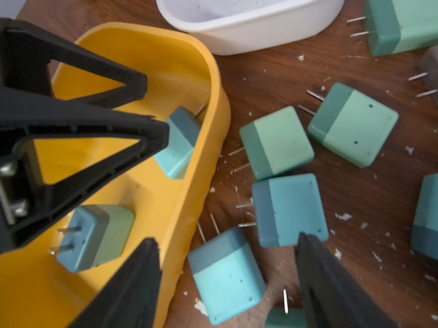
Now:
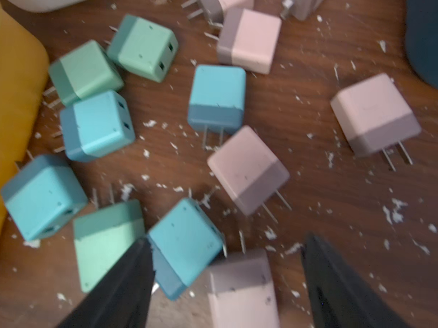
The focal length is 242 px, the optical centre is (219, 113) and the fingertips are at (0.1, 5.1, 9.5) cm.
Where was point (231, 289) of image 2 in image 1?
out of view
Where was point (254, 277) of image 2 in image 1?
out of view
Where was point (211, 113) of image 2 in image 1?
out of view
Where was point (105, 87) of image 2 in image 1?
[303, 167]
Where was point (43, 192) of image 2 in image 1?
[234, 279]
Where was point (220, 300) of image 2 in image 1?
out of view
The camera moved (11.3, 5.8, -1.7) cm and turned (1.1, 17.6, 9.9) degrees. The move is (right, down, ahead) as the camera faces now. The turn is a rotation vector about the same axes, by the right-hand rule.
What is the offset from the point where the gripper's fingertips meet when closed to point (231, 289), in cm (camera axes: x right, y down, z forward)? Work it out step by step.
Same point in image 1: out of view, so can't triangulate
Estimated depth ≈ 15.8 cm
Right of the camera ≈ 0.7 cm
Down from the camera ≈ 10.7 cm
From the fingertips = (right, down, depth) - fingertips = (0.7, 10.7, 15.8) - (0.1, 5.1, 9.5) = (0.6, 5.6, 6.3) cm
Between the fingers? no
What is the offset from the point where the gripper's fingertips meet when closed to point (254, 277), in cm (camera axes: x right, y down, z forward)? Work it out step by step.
Same point in image 1: out of view, so can't triangulate
Estimated depth ≈ 15.9 cm
Right of the camera ≈ 2.3 cm
Down from the camera ≈ 10.0 cm
From the fingertips = (right, down, depth) - fingertips = (2.3, 10.0, 15.9) - (0.1, 5.1, 9.5) = (2.2, 4.9, 6.4) cm
Between the fingers? no
